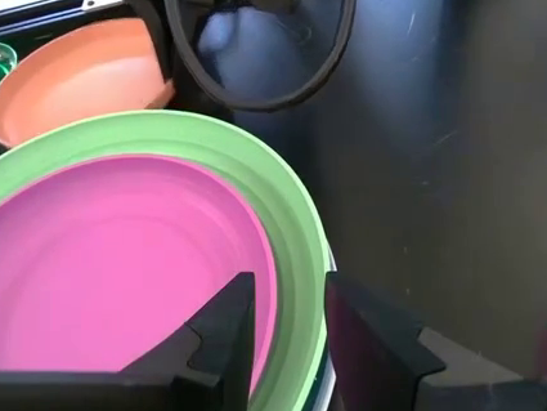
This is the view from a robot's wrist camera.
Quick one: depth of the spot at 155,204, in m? 0.264m or so.
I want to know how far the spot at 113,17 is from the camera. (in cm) 46.3cm.
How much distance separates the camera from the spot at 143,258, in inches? Close to 10.0in.
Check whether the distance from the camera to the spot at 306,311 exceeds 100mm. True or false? True
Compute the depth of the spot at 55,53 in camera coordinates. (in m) 0.402m.
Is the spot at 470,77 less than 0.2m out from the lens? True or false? False
